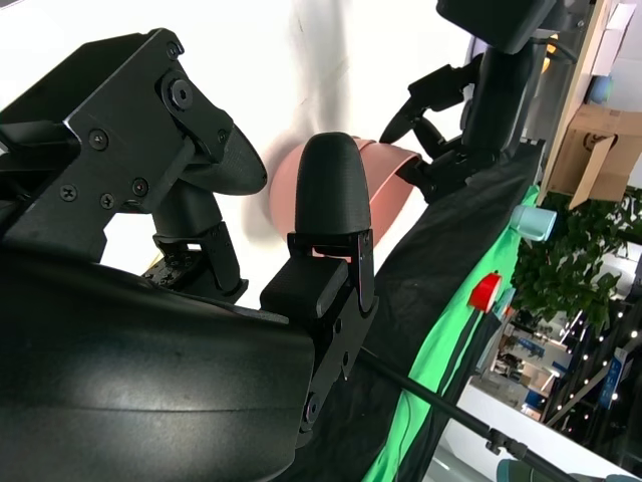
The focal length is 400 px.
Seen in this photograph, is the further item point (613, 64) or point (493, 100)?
point (613, 64)

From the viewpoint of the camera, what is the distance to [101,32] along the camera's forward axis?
8.13 inches

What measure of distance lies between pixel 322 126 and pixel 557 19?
0.691 ft

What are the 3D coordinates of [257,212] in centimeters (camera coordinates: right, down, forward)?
(-6.0, -2.8, 36.0)

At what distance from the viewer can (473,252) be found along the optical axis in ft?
3.044

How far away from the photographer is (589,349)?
3.590 metres

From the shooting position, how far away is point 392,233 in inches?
25.42

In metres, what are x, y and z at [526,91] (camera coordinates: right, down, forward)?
(0.144, -0.108, 0.279)

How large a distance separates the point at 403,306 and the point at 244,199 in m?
0.658

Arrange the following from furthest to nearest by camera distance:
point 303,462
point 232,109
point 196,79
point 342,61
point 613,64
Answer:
point 613,64
point 303,462
point 342,61
point 232,109
point 196,79

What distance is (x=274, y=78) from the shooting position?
31.9 cm

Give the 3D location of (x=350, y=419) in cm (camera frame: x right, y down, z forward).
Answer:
(5.7, 37.1, 83.2)

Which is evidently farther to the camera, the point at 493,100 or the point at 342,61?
the point at 342,61

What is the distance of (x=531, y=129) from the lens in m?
1.844

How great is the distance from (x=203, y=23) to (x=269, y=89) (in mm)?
77

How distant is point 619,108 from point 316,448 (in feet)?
6.712

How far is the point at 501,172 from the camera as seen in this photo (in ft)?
3.356

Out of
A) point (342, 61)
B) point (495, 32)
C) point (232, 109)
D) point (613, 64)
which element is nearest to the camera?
point (495, 32)

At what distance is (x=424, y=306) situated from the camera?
0.903 meters

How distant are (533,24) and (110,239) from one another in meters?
0.283

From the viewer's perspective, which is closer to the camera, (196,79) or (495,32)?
(495,32)

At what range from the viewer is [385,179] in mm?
313

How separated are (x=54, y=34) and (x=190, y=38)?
79 mm
